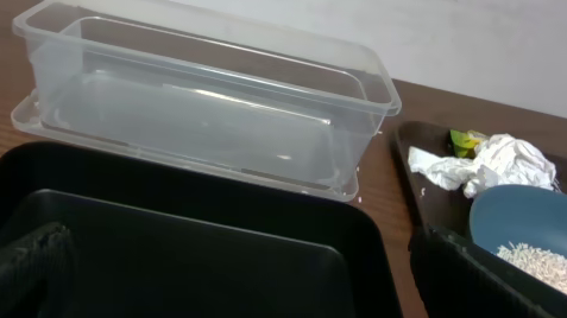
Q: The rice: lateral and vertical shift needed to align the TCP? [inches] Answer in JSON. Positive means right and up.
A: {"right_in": 10.5, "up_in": -7.6}
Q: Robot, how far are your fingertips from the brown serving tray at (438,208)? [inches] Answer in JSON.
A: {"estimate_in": 13.3}
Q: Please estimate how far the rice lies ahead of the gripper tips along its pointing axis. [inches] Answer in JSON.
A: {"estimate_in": 6.2}
